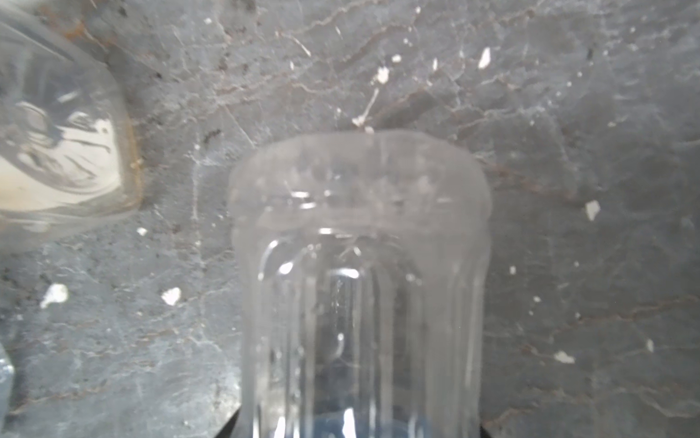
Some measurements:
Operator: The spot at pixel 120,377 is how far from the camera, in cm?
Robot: 11.9 centimeters, roughly.
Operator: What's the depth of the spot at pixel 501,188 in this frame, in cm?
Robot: It's roughly 10.8 centimeters from the lens.
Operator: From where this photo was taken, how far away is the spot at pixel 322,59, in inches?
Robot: Roughly 4.8 inches.
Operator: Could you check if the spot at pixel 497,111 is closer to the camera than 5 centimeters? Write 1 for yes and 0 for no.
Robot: 0
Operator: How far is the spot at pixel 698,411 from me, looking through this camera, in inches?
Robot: Roughly 3.6 inches from the viewpoint.
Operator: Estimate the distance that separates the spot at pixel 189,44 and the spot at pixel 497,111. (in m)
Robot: Approximately 0.122 meters.
